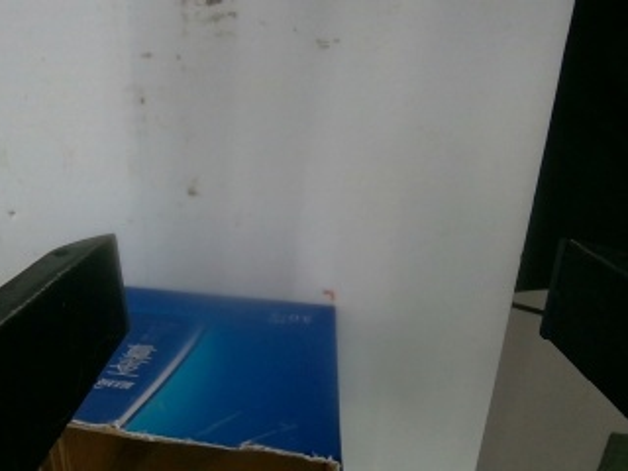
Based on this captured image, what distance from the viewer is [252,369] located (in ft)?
0.83

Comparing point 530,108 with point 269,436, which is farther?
point 530,108

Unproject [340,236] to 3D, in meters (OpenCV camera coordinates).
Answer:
(0.020, 0.001, 0.333)

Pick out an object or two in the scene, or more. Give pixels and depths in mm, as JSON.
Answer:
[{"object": "box", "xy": [238, 373], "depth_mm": 247}]

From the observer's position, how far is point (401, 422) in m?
0.38

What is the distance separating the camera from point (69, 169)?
32.3cm

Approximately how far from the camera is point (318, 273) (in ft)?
1.12

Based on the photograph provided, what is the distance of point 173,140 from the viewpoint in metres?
0.31

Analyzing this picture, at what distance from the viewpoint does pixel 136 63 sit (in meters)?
0.30

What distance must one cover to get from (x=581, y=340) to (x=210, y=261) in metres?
0.29

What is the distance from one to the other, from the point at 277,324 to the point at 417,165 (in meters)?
0.15

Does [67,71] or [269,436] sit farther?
[67,71]

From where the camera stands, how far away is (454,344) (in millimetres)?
357

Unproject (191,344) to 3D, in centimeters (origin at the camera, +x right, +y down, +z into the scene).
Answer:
(-8.0, 7.1, 27.4)

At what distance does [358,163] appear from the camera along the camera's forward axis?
317 mm

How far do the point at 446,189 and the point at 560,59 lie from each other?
0.366 feet

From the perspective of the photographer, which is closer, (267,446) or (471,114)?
(267,446)

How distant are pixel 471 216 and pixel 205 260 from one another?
0.21m
